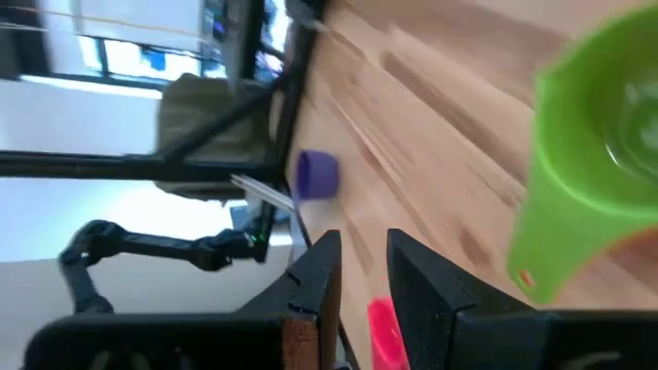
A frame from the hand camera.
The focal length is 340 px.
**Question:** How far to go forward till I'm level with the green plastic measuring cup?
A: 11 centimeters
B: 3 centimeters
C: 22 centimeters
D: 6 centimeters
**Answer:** B

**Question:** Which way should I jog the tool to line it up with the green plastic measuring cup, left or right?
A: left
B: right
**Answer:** B

